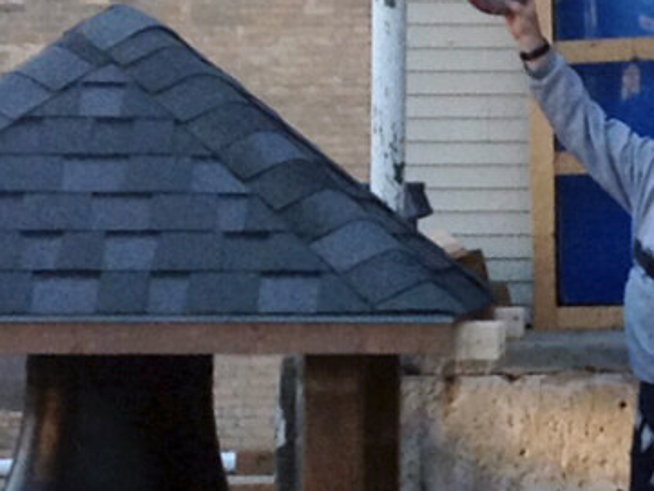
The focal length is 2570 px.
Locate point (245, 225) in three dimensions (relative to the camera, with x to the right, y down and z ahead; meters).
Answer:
(-0.20, -0.05, 6.45)

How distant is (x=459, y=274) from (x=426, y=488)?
10.9 feet

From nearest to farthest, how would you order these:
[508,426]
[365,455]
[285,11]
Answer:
[365,455] → [508,426] → [285,11]

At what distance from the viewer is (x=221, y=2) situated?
20.2 m

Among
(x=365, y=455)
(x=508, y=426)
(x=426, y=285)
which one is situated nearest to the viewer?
(x=426, y=285)

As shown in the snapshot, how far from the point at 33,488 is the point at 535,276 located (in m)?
3.58

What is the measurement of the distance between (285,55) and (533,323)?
10.1 metres

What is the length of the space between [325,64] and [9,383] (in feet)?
11.5

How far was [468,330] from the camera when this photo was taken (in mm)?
6176

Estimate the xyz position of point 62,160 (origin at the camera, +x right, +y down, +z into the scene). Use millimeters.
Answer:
(-684, -220, 6676)

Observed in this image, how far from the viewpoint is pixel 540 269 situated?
33.8 ft

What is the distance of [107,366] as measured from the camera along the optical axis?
7.20 m

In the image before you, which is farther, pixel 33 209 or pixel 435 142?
pixel 435 142

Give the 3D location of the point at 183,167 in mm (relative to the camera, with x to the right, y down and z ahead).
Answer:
(-368, -200, 6640)

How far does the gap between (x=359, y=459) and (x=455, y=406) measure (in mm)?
3473

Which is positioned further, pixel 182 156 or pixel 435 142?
pixel 435 142

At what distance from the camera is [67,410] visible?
7.20m

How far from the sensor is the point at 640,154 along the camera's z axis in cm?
660

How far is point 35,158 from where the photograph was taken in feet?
21.9

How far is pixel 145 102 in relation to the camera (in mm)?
6859

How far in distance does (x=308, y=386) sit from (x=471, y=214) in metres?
4.09

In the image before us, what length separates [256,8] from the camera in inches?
797
